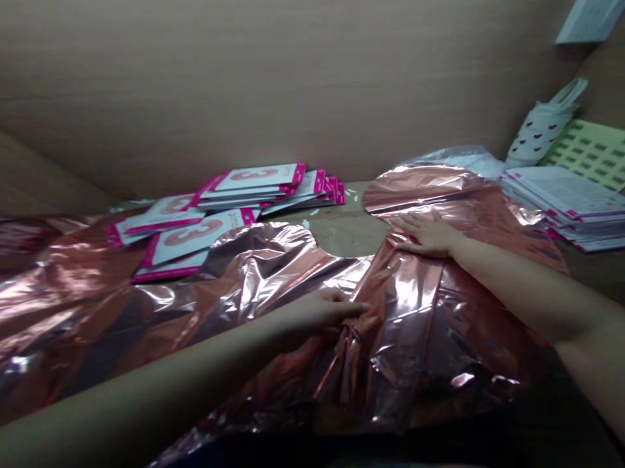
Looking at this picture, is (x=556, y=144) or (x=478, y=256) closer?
(x=478, y=256)

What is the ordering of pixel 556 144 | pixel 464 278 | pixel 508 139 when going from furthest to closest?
1. pixel 508 139
2. pixel 556 144
3. pixel 464 278

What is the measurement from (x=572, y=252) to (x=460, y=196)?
0.845 feet

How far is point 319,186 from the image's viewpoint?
52.3 cm

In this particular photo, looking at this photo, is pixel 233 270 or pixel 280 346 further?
pixel 233 270

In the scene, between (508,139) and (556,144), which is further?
(508,139)

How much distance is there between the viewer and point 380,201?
1.592 feet

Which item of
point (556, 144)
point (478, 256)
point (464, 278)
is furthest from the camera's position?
point (556, 144)

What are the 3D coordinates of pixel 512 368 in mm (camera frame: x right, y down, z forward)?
(228, 213, 185)

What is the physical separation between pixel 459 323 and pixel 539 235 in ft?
0.952

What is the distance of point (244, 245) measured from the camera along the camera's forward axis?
446 mm

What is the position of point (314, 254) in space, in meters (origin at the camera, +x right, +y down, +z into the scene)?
(0.007, 0.051, 0.412)

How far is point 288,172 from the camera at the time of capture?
538 mm

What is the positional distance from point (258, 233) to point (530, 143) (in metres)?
0.669

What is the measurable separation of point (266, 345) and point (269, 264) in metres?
0.221

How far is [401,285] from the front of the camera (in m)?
0.294

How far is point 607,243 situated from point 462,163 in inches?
14.57

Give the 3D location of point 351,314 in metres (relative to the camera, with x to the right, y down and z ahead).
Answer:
(0.045, 0.125, 0.243)

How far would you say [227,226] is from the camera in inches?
19.47

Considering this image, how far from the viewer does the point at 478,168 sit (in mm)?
417

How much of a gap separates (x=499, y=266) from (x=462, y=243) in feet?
0.273

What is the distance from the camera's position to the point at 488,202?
0.378 metres

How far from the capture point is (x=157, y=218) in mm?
583
